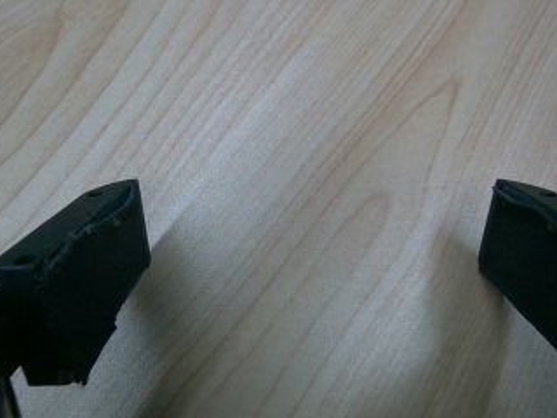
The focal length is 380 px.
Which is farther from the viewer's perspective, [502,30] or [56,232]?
[502,30]

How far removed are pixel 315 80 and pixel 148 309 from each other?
0.084m

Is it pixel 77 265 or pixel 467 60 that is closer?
pixel 77 265

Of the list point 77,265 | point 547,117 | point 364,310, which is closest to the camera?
point 77,265

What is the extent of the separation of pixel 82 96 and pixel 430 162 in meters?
0.109

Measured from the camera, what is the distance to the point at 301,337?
91mm

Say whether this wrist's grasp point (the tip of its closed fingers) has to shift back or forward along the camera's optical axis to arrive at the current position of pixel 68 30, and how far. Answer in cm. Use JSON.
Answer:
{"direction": "forward", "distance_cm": 2.4}

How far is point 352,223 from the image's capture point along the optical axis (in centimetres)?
10.2

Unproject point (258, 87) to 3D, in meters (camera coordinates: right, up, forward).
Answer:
(-0.006, 0.038, 0.120)

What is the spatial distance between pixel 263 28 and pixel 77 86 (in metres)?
0.064

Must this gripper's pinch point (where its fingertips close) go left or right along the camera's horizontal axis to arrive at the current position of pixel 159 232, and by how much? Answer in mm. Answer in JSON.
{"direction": "left", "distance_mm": 39}

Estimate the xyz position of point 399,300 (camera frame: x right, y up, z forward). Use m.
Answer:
(0.030, -0.023, 0.094)

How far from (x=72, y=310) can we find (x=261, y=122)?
0.244ft

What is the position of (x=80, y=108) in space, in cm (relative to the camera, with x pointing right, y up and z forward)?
(-6.1, 3.1, 11.8)

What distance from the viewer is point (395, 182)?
0.107 meters

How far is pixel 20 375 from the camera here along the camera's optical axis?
8.6cm

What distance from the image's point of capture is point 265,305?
0.094 meters

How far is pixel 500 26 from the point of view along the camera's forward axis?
130 millimetres

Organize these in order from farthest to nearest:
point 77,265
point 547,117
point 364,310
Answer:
point 547,117 > point 364,310 > point 77,265

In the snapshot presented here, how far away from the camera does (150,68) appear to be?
12.4 cm

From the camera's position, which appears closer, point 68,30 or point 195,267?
point 195,267

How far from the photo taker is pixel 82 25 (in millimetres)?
133

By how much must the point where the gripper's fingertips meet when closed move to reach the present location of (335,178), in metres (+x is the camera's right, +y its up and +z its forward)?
(0.009, 0.004, 0.000)

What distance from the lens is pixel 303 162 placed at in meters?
0.110

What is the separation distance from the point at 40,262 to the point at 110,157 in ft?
0.204

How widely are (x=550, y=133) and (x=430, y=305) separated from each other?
2.68 inches

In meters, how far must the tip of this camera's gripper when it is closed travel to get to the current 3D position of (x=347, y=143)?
0.020
